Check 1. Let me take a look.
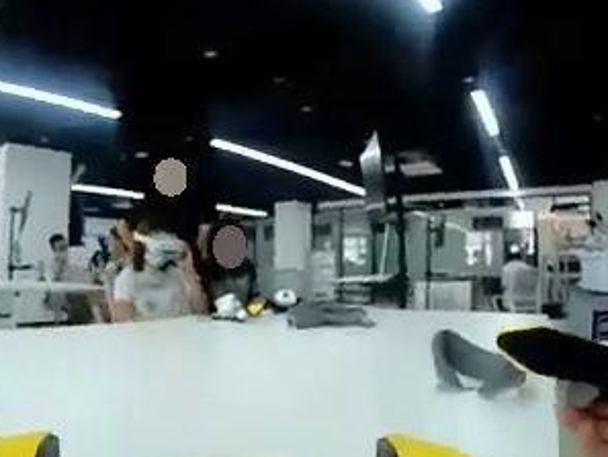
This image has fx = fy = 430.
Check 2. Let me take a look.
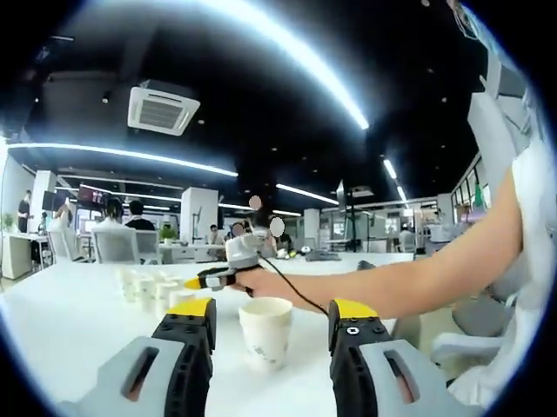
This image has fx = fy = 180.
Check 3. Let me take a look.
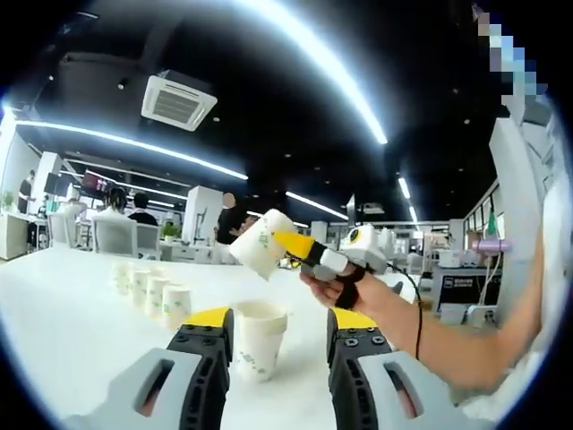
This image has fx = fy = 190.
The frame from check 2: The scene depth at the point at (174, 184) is 495 centimeters.
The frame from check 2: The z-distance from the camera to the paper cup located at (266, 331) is 19 centimeters.
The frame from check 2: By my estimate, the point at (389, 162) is 349 centimeters from the camera.
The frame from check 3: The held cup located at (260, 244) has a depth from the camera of 24 centimeters.
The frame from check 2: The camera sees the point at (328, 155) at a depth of 358 centimeters.
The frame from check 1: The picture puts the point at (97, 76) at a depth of 328 centimeters.
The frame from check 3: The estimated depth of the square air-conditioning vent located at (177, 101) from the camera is 166 centimeters.
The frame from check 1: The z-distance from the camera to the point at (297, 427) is 47 centimeters.
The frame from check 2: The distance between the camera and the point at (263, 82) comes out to 178 centimeters.
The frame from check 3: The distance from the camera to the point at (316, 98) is 194 centimeters.
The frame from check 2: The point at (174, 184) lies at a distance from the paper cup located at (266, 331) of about 579 centimeters.
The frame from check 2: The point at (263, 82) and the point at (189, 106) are 94 centimeters apart.
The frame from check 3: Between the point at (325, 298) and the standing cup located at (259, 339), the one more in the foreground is the standing cup located at (259, 339).
